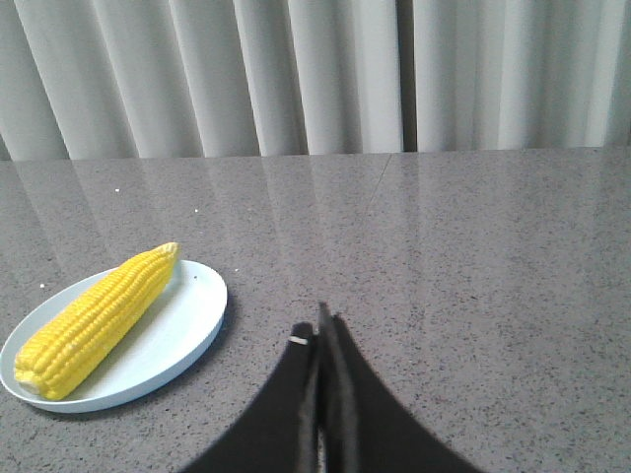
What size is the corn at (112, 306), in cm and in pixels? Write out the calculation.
True size: about 18.0 cm
Edge pixels: (24, 389), (177, 246)
Size in pixels = sqrt((177 - 24)^2 + (389 - 246)^2) = 209 px
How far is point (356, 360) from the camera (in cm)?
9.2
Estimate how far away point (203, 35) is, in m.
0.773
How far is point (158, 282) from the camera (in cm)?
44.7
